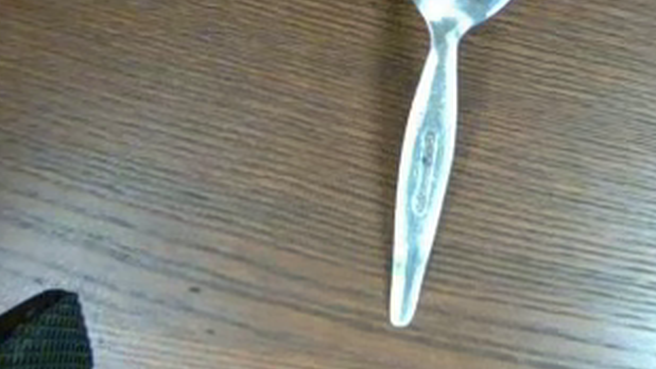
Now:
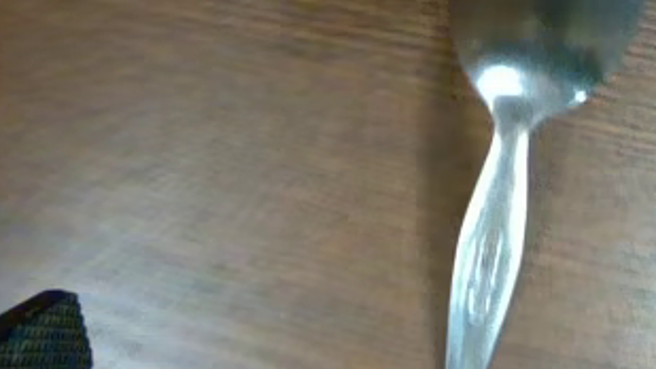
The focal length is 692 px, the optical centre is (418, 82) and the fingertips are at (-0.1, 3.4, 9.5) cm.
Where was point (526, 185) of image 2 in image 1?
[456, 87]
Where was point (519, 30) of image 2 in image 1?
out of view
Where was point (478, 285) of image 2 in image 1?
[419, 182]
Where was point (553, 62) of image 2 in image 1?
out of view
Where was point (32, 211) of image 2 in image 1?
[47, 125]
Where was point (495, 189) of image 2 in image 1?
[432, 91]
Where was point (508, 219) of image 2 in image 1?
[442, 117]
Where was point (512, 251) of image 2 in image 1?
[446, 148]
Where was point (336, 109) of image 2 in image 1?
[307, 34]
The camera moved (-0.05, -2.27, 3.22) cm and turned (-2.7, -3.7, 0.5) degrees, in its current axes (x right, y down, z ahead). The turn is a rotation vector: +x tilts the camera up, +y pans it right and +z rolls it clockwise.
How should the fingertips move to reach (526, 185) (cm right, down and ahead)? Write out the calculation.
Same point in image 1: (456, 87)
Lens distortion: small
Without the rotation = (456, 87) rotated by (2.7, 3.7, -0.5) degrees = (501, 54)
Parallax in y = 54 − 185 = -131 px
Pixels from centre = 54 − 82 = -28 px
Depth = (focal length × move down − pixels from centre × move ahead) / parallax = (692 × (-2.27) − (-28) × 3.22) / (-131) = (-1570.84 − (-90.16)) / (-131) = -1480.68 / (-131) = 11.3 cm
Right of the camera = (x − centre x) × depth / focal length = (526 − 418) × 11.3 / 692 = 1.8 cm
Down from the camera = (y − centre y) × depth / focal length = (185 − 82) × 11.3 / 692 = 1.7 cm
Offset = (right, down, depth) − fingertips = (1.8, 1.7, 11.3) − (-0.1, 3.4, 9.5) = (1.9, -1.7, 1.8) cm
Is that point where the fingertips would close? no
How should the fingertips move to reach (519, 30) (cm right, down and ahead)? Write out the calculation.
Same point in image 1: out of view, so can't triangulate
Estimated depth ≈ 9.9 cm
Right of the camera = (x − centre x) × depth / focal length = (519 − 418) × 9.9 / 692 = 1.4 cm
Down from the camera = (y − centre y) × depth / focal length = (30 − 82) × 9.9 / 692 = -0.7 cm
Offset = (right, down, depth) − fingertips = (1.4, -0.7, 9.9) − (-0.1, 3.4, 9.5) = (1.5, -4.1, 0.4) cm
Is that point where the fingertips would close? no
